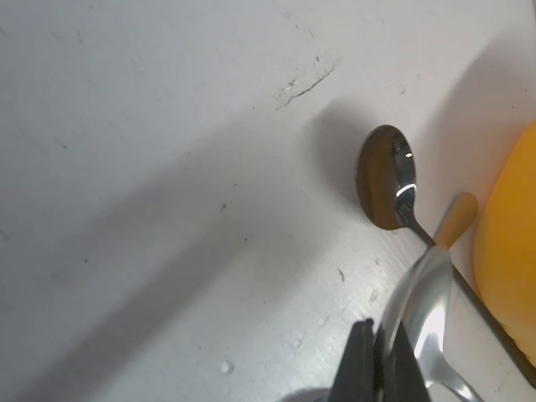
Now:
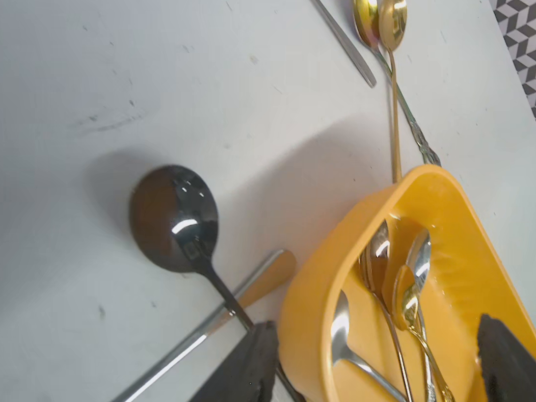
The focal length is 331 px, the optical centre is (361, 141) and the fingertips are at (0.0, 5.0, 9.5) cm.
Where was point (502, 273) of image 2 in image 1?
out of view
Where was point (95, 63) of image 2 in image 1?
[279, 19]
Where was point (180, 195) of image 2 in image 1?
[399, 162]
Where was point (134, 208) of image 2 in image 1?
[357, 176]
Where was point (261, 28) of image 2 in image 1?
out of view
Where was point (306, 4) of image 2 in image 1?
out of view
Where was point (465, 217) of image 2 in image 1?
out of view
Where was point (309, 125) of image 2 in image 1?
[468, 51]
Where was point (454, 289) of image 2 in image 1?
out of view
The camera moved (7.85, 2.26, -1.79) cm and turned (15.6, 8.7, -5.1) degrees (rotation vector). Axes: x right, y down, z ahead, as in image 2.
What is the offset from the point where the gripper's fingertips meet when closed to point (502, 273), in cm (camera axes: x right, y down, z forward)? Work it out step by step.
Same point in image 1: out of view, so can't triangulate
Depth ≈ 26.4 cm
Right of the camera ≈ 11.1 cm
Down from the camera ≈ 9.8 cm
Offset = (right, down, depth) - fingertips = (11.1, 9.8, 26.4) - (0.0, 5.0, 9.5) = (11.1, 4.8, 16.9) cm
Between the fingers? no
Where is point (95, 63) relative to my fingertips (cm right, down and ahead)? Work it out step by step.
Same point in image 1: (279, 19)
Lens distortion: small
Corrected for the turn = (279, 19) rotated by (-15.6, -8.7, 5.1) degrees = (237, 102)
Disparity in x = 237 - 95 = 142 px
Pixels from centre = 237 - 361 = -124 px
Depth = (focal length · move right - pixels from centre · move ahead) / disparity = (331 · 7.85 - (-124) · (-1.79)) / 142 = (2598.35 - 221.96) / 142 = 2376.39 / 142 = 16.7 cm
Right of the camera ≈ -13.5 cm
Down from the camera ≈ -3.7 cm
Offset = (right, down, depth) - fingertips = (-13.5, -3.7, 16.7) - (0.0, 5.0, 9.5) = (-13.5, -8.7, 7.2) cm
Between the fingers? no
